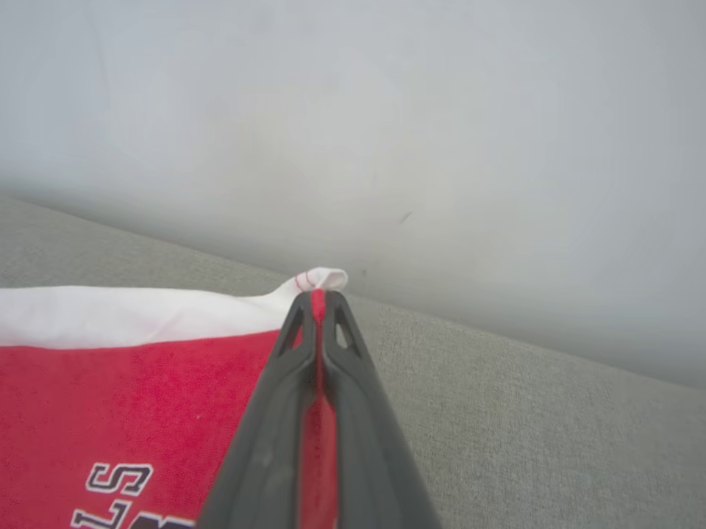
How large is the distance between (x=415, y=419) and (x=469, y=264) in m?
0.17

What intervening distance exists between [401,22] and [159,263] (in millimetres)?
240

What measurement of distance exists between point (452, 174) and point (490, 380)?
14.6 cm

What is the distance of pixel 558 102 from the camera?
218mm

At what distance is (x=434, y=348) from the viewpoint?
25.2cm

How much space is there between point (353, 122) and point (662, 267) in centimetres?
26.2

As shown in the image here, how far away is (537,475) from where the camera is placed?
19.9cm

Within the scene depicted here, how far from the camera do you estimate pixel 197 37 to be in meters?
0.24

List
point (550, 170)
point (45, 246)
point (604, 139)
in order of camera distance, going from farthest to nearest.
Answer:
point (45, 246) → point (550, 170) → point (604, 139)

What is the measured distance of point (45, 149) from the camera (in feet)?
1.18

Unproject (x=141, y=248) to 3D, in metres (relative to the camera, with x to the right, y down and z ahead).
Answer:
(-0.176, -0.013, 0.287)

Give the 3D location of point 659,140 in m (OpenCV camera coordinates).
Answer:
(0.183, -0.074, 0.220)

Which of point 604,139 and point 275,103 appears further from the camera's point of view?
point 275,103

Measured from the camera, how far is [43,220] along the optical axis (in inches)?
11.76

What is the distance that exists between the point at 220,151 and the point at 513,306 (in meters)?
0.31

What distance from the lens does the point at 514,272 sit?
328 mm

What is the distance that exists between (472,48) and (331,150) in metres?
0.12

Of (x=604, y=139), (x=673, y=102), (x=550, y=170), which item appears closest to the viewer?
(x=673, y=102)

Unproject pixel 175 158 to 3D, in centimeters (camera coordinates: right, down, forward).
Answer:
(-16.6, -9.9, 32.4)

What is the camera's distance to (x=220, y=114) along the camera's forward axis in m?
0.28

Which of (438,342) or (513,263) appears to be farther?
(513,263)

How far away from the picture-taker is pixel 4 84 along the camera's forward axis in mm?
305

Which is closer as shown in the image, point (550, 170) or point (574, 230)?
point (550, 170)
